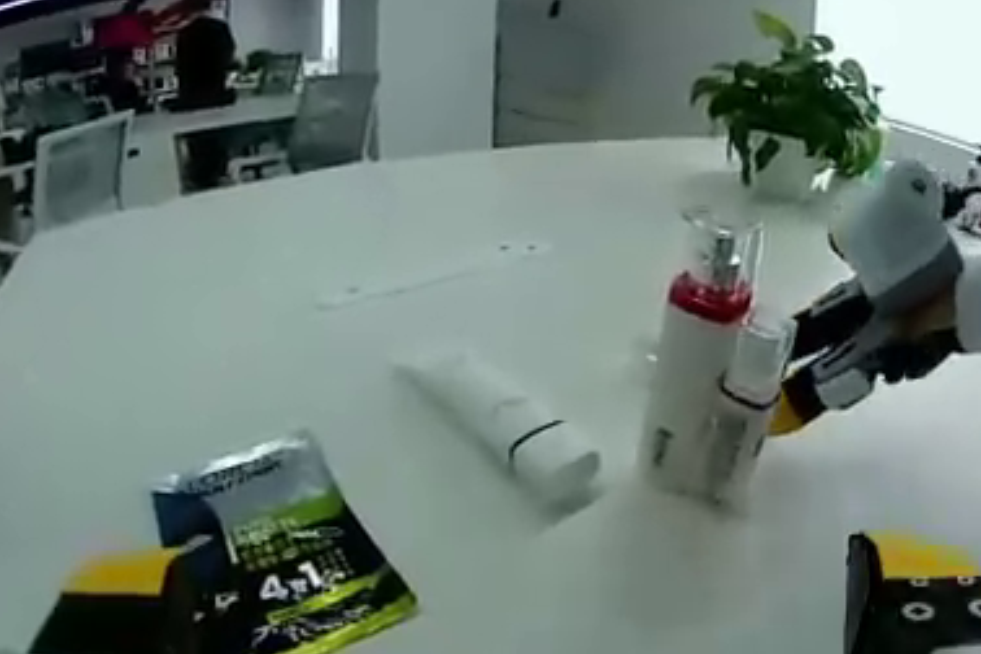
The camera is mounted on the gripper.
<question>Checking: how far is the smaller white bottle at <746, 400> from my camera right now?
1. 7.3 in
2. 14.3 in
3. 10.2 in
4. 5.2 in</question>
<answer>3</answer>
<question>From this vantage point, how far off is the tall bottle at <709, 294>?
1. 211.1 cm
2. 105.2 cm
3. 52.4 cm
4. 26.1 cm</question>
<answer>4</answer>
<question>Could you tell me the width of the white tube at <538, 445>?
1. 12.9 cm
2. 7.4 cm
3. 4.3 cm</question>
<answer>3</answer>
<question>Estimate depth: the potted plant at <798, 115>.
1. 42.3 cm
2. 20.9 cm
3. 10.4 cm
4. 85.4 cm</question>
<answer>4</answer>
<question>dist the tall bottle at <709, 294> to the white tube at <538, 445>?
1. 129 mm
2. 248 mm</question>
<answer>1</answer>
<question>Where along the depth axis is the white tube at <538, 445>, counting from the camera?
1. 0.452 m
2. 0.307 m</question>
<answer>2</answer>
